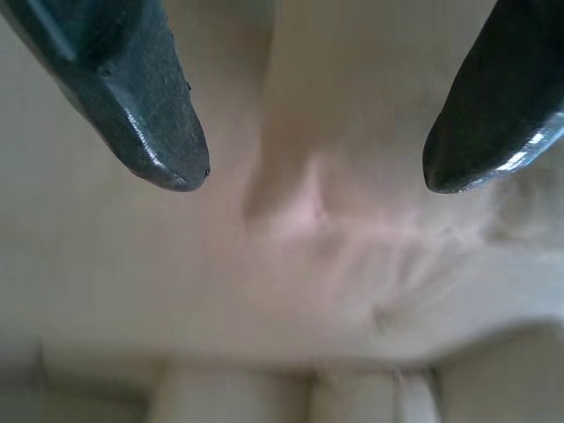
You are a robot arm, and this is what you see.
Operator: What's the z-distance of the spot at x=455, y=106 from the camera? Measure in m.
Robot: Around 0.088 meters.
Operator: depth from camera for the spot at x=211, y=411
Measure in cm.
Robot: Around 78.7 centimeters.
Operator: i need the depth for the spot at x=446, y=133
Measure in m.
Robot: Around 0.093 meters.
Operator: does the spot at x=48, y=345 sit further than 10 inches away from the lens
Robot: Yes.
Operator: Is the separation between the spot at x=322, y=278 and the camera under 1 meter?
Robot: Yes.
